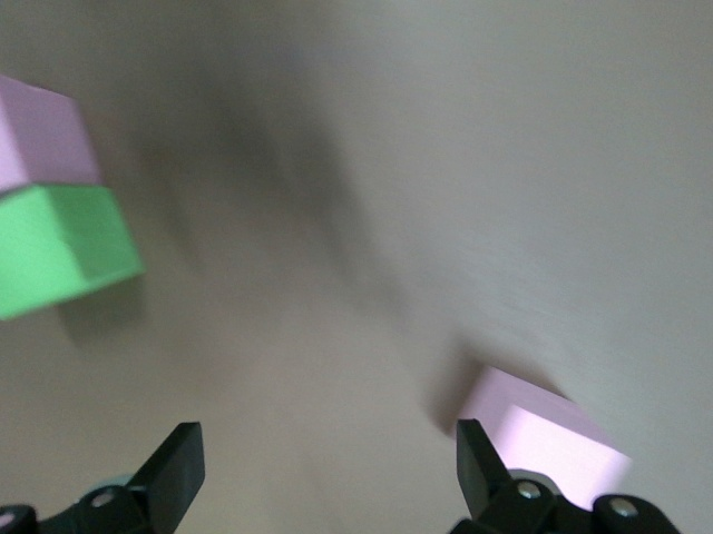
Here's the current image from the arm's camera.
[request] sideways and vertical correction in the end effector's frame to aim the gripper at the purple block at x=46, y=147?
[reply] 17.4cm to the left and 12.1cm up.
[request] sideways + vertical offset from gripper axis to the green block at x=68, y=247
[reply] 15.7cm to the left and 6.2cm up.
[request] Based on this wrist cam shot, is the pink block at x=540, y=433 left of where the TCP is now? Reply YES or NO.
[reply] NO.
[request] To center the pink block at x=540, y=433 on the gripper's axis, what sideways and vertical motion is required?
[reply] 10.8cm to the right and 3.5cm down.
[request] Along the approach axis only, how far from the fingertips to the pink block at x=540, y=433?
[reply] 5.8cm.
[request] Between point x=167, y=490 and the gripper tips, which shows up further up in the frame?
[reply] The gripper tips.
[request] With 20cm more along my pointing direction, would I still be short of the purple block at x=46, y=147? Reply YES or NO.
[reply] NO.
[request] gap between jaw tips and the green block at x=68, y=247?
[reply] 19.3cm.
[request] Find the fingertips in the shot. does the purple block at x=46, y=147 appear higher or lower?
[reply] Higher.
